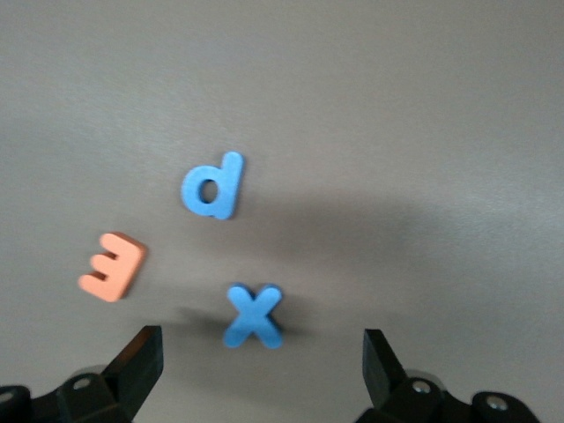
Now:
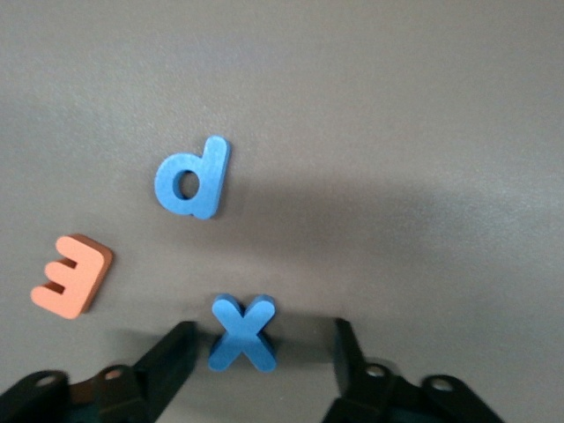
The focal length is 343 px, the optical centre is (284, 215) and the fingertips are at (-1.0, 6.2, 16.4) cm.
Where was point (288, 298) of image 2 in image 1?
[293, 286]
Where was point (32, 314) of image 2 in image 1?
[79, 298]
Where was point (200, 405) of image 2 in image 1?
[215, 379]
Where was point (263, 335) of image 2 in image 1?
[270, 317]
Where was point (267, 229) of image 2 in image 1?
[274, 228]
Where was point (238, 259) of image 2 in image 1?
[250, 253]
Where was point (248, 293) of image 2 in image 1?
[258, 282]
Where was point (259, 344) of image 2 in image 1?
[267, 324]
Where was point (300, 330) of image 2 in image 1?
[303, 313]
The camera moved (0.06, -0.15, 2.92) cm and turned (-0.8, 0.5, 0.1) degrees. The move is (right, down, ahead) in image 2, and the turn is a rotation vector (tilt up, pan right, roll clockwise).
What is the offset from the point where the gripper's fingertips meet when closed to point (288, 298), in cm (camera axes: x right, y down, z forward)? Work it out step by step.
Same point in image 1: (293, 286)
Lens distortion: small
With the camera's turn undone = (293, 286) rotated by (0.8, -0.5, -0.1) degrees = (290, 281)
Shift in y = 281 - 298 = -17 px
Pixels from centre = 281 - 215 = 66 px
Depth = (focal length * move down - pixels from centre * move ahead) / shift = (343 * (-0.15) - 66 * 2.92) / (-17) = (-51.45 - 192.72) / (-17) = -244.17 / (-17) = 14.4 cm
Right of the camera = (x - centre x) * depth / focal length = (288 - 284) * 14.4 / 343 = 0.2 cm
Down from the camera = (y - centre y) * depth / focal length = (298 - 215) * 14.4 / 343 = 3.5 cm
Offset = (right, down, depth) - fingertips = (0.2, 3.5, 14.4) - (-1.0, 6.2, 16.4) = (1.2, -2.7, -2.0) cm
Would closing now pinch that exact spot? no
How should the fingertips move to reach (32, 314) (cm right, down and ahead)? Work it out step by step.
Same point in image 1: (79, 298)
Lens distortion: small
With the camera's turn undone = (79, 298) rotated by (0.8, -0.5, -0.1) degrees = (76, 294)
Shift in x = 76 - 32 = 44 px
Pixels from centre = 76 - 284 = -208 px
Depth = (focal length * move right - pixels from centre * move ahead) / shift = (343 * 0.06 - (-208) * 2.92) / 44 = (20.58 - (-607.36)) / 44 = 627.94 / 44 = 14.3 cm
Right of the camera ~ -10.7 cm
Down from the camera ~ 4.2 cm
Offset = (right, down, depth) - fingertips = (-10.7, 4.2, 14.3) - (-1.0, 6.2, 16.4) = (-9.7, -2.0, -2.1) cm
Would closing now pinch that exact spot? no
